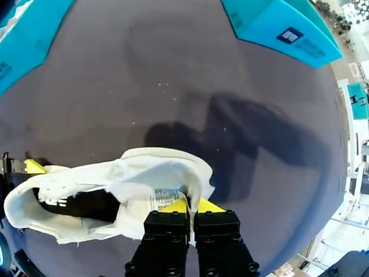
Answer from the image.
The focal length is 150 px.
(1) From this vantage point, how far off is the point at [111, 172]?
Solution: ~132 mm
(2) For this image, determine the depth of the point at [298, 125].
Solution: ~264 mm
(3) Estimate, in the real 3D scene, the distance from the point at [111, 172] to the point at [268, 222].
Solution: ~307 mm
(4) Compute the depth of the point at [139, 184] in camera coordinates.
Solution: ~134 mm
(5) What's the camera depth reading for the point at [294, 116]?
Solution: ~262 mm
